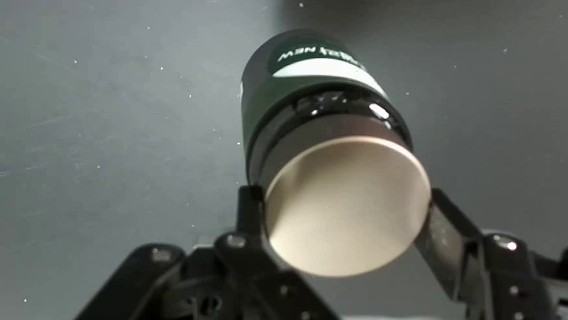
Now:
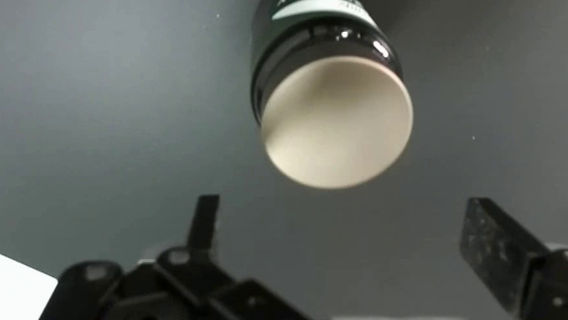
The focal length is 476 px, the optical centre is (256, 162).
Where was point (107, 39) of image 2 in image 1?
hidden
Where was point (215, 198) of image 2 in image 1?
on the gripper
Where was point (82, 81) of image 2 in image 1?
out of view
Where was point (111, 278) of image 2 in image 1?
on the gripper
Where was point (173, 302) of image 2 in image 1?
on the gripper
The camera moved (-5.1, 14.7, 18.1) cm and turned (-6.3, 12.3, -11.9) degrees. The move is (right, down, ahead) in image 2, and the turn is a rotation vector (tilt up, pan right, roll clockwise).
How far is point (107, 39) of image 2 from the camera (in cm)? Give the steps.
In image 1: hidden, so can't triangulate
Estimated depth: about 27.4 cm
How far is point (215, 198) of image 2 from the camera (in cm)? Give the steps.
In image 1: it moves with the camera, so can't triangulate
Estimated depth: about 14.9 cm
